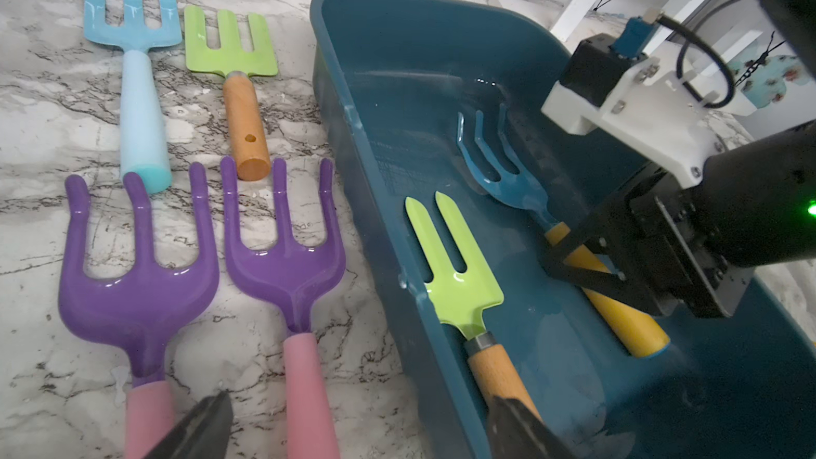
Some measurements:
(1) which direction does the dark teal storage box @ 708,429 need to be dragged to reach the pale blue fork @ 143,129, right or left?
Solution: left
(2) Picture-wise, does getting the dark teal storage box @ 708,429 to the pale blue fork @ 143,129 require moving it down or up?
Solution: up
